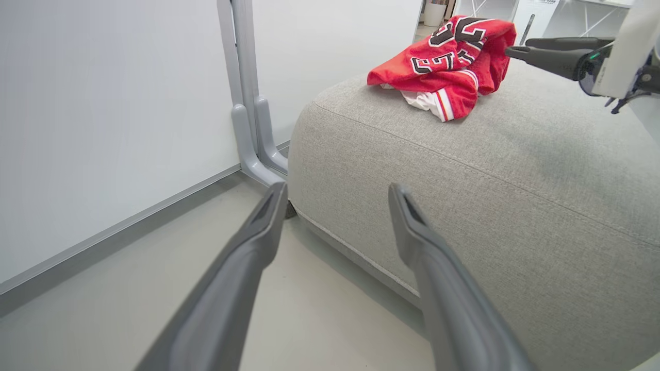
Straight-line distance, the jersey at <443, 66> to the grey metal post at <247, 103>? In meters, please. Approximately 0.442 metres
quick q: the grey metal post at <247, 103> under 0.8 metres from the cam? Yes
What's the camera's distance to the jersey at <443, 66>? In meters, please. Approximately 0.325 metres
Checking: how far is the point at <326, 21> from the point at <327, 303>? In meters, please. Approximately 0.695 metres
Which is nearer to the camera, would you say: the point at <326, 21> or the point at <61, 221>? The point at <61, 221>
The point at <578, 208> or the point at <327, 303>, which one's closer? The point at <578, 208>
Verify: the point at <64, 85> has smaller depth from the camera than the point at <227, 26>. Yes
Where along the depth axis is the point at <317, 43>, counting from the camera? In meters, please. Approximately 0.696 metres
